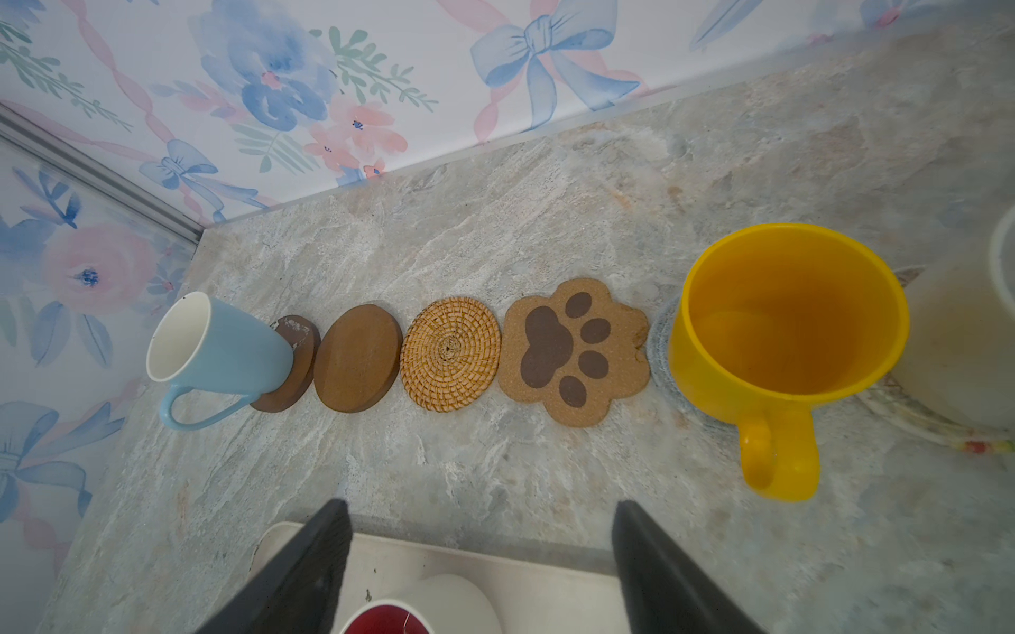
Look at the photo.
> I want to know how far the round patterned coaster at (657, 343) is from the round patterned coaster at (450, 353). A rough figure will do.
The 3D distance between the round patterned coaster at (657, 343) and the round patterned coaster at (450, 353) comes to 0.18 metres.
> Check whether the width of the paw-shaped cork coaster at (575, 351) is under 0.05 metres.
No
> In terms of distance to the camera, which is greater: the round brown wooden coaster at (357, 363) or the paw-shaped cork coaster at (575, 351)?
Of the round brown wooden coaster at (357, 363) and the paw-shaped cork coaster at (575, 351), the more remote from the camera is the round brown wooden coaster.
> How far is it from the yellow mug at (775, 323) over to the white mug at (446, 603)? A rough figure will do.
As the crow flies, the yellow mug at (775, 323) to the white mug at (446, 603) is 0.27 metres.
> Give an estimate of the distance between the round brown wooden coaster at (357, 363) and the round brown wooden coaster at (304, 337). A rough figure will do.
The Euclidean distance from the round brown wooden coaster at (357, 363) to the round brown wooden coaster at (304, 337) measures 0.09 metres.
